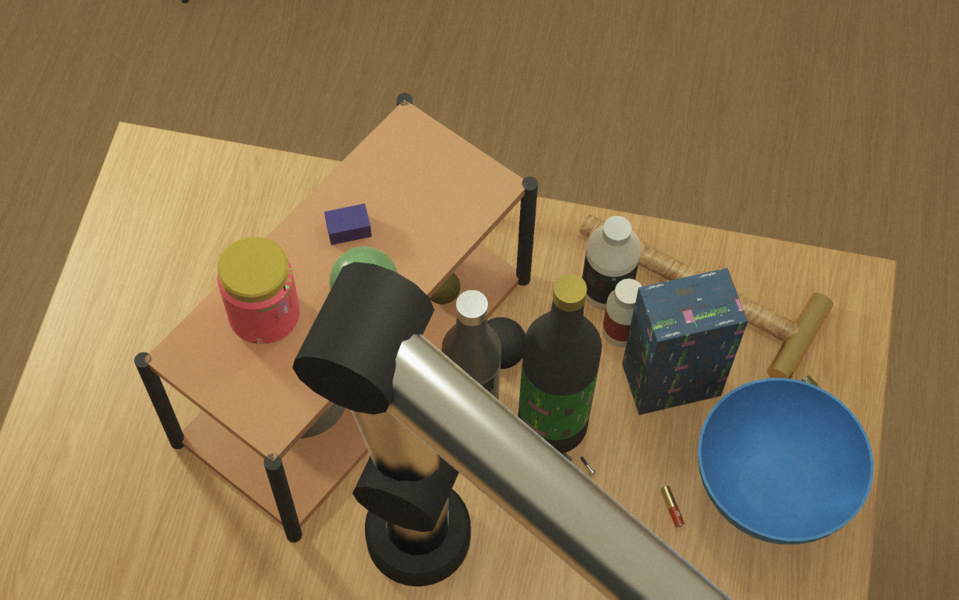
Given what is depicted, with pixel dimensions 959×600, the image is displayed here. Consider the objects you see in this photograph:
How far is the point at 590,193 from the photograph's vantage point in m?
2.73

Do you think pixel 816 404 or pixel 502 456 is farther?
pixel 816 404

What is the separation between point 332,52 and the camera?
2.87m

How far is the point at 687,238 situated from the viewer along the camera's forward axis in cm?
173.7

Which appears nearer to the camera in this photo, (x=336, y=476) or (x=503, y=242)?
(x=336, y=476)

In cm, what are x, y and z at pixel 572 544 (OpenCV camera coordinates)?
(7.2, 18.8, 116.1)

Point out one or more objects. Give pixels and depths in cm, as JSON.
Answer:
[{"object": "bottle", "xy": [560, 367], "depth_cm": 143.6}, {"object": "battery", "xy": [672, 506], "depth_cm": 157.2}]

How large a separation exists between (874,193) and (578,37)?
0.63 meters

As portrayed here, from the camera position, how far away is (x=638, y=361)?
1576 mm

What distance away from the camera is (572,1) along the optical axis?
293.7cm

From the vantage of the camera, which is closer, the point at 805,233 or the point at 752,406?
the point at 752,406

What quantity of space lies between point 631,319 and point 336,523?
379 mm

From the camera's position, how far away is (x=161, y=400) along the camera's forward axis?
150.0cm

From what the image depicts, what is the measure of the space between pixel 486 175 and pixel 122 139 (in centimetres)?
50.8

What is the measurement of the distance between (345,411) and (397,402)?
46.2cm

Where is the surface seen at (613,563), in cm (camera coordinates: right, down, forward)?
(10.3, 20.2, 115.7)

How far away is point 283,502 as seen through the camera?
1458 millimetres

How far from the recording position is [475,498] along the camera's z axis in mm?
1586
